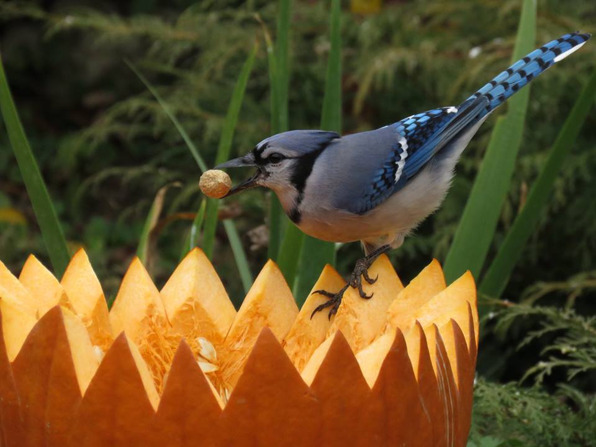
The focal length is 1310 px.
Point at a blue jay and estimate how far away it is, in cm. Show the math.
Pixel: (383, 169)
Endpoints: (290, 215), (588, 38)
Size in pixels = √((588 − 290)² + (215 − 38)²) = 347 px
Real size ≈ 20.5 cm
Depth = focal length × real size ÷ size in pixels = 1310 × 20.5 ÷ 347 = 77.4 cm
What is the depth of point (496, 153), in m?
0.776
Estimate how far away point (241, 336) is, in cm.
69.4
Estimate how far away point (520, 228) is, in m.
0.758
